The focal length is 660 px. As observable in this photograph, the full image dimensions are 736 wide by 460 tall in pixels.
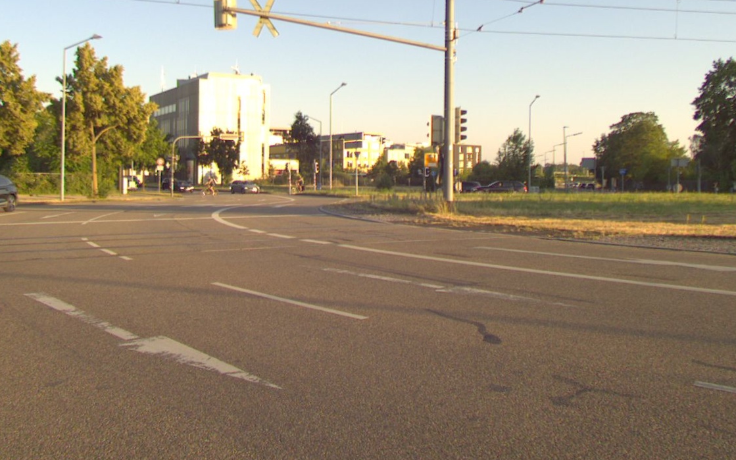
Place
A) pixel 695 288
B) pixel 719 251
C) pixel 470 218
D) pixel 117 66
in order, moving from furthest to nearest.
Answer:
pixel 117 66 > pixel 470 218 > pixel 719 251 > pixel 695 288

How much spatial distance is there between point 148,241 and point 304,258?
5.00 metres

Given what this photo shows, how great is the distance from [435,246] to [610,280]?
458 centimetres

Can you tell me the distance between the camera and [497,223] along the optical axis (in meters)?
18.8

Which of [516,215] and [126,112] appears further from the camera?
[126,112]

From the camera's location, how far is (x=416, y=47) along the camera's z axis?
817 inches

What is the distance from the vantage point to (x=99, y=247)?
43.4ft

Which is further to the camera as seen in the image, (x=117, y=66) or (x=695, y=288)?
(x=117, y=66)

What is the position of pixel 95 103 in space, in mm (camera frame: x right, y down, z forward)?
(-18097, -8108, 41752)

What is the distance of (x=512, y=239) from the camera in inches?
573

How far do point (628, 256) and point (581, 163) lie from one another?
68811 millimetres

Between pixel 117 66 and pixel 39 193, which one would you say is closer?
pixel 117 66

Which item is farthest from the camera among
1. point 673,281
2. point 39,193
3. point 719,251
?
point 39,193

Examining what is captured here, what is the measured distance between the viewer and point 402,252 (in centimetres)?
1243

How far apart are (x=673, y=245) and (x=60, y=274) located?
1111 centimetres

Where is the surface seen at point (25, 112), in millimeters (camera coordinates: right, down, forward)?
(-19042, -6271, 34627)

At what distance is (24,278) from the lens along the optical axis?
898 cm

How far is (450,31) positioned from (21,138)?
26.5 meters

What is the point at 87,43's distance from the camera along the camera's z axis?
4362 cm

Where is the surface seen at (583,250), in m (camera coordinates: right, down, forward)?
(3.98, 0.34, 12.74)

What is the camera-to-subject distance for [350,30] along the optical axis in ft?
64.8

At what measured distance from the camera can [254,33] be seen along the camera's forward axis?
18.6 meters

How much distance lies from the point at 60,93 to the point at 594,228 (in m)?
39.1
